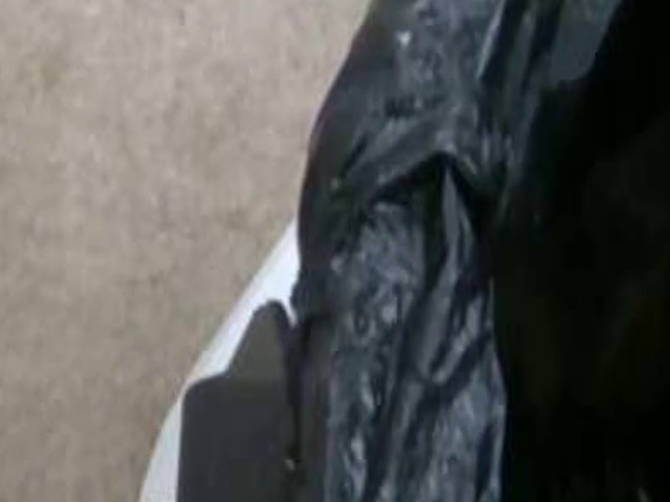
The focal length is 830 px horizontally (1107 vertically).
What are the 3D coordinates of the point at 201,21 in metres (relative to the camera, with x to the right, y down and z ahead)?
(-0.082, -0.103, 0.508)

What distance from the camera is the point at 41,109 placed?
44.9 cm

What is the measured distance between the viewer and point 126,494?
38.5cm

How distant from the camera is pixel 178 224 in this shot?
0.450m

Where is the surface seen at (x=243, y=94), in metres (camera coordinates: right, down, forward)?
(-0.055, -0.069, 0.499)

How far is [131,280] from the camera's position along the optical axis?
1.405ft

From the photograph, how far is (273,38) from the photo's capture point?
52.2cm

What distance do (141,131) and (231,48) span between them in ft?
0.245

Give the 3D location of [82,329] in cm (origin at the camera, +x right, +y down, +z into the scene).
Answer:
(-12.8, 3.0, 40.9)

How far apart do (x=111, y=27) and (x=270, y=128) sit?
0.338 ft

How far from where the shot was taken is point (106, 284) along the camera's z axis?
422 millimetres

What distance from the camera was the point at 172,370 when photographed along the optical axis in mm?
417

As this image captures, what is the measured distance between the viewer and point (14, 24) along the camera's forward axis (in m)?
0.464

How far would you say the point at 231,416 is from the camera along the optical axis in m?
0.111
